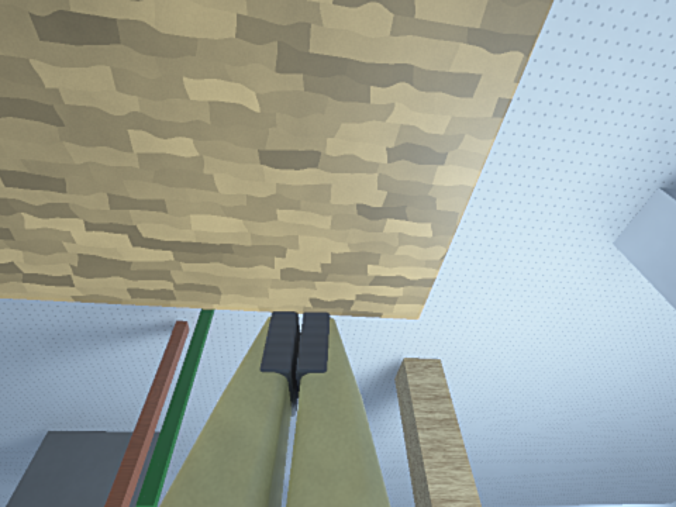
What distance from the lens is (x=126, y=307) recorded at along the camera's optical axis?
1.552 m

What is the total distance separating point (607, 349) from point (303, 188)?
2.304m

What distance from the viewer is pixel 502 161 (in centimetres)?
114.7

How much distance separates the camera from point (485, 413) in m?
2.339

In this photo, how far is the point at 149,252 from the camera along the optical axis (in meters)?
0.229

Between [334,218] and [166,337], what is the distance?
1.729 metres

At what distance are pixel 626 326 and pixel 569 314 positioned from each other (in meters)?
0.348

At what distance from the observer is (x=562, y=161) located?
3.783 ft

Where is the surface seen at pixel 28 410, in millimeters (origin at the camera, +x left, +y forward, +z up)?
(1768, 2100, -897)

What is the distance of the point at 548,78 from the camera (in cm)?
98.5

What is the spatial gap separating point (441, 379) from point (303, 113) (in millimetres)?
1848

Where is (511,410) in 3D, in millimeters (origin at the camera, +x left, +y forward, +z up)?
(-1136, 2326, -1025)

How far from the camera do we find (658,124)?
1080 millimetres

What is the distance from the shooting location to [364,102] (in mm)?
171

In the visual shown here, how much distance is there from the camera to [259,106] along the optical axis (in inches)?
6.75

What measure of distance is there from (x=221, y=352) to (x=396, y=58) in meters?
1.832

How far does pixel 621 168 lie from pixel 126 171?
146.3 cm

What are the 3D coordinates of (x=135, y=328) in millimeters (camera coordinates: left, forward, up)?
(913, 1647, -340)
